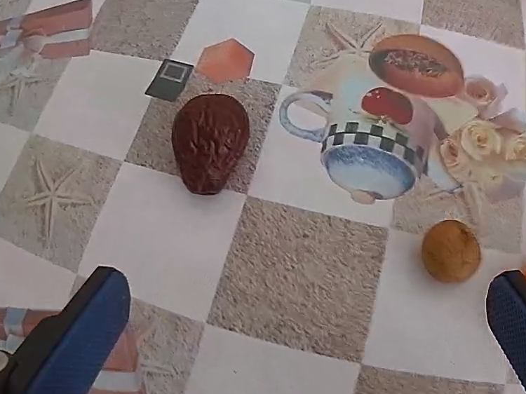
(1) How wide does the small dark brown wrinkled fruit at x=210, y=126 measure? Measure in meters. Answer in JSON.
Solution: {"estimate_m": 0.034}
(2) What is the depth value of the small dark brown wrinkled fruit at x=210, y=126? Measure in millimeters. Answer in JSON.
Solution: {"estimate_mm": 182}
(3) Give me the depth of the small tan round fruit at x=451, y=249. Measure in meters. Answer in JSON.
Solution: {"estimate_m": 0.163}
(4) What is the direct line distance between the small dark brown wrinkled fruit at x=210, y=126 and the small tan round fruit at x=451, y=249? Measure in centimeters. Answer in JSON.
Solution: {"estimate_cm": 11.3}
